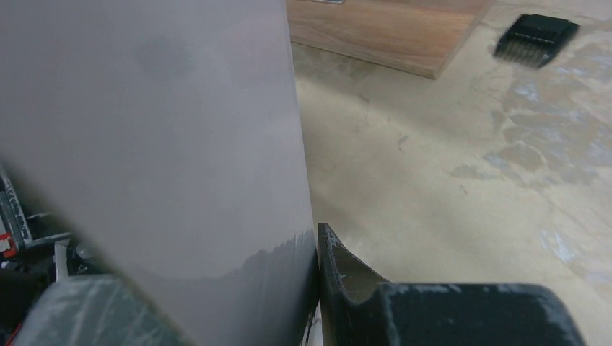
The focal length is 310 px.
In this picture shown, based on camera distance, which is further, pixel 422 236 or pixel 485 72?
pixel 485 72

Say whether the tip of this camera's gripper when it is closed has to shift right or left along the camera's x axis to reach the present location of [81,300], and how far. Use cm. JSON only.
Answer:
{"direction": "left", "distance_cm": 2.2}

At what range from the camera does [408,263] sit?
0.774ft

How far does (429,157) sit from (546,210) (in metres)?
0.092

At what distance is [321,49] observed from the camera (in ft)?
1.299

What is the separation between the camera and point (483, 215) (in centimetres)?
23.0

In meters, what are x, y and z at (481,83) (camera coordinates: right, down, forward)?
(0.154, -0.086, 0.282)

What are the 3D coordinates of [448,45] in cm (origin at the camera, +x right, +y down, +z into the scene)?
(13.2, -12.9, 30.2)

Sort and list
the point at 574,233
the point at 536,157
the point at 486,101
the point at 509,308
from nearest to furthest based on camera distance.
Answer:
the point at 509,308, the point at 574,233, the point at 536,157, the point at 486,101

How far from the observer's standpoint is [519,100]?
0.260 metres

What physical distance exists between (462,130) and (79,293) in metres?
0.287

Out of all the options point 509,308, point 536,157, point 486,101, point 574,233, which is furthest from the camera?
point 486,101

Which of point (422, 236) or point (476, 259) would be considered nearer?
point (476, 259)

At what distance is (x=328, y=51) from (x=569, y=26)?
23.8 centimetres

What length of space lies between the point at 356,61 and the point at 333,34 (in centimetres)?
5.5

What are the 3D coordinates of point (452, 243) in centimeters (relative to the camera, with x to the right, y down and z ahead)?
(10.4, 4.9, 23.0)

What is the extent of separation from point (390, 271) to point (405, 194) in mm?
65

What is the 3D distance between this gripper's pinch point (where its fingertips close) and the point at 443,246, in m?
0.132

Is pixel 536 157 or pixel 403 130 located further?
pixel 403 130

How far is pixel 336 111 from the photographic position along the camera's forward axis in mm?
338

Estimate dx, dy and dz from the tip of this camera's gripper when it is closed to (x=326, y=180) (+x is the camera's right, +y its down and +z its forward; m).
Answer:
(0.016, -0.023, 0.153)

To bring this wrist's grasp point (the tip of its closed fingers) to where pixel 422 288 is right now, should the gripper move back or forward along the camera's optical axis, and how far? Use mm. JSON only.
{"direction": "back", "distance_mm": 116}

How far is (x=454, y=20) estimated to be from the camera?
0.314m

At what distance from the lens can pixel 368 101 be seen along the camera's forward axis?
326 millimetres

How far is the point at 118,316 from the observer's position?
0.100ft

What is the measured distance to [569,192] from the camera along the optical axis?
0.214m

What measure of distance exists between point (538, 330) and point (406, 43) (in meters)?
0.343
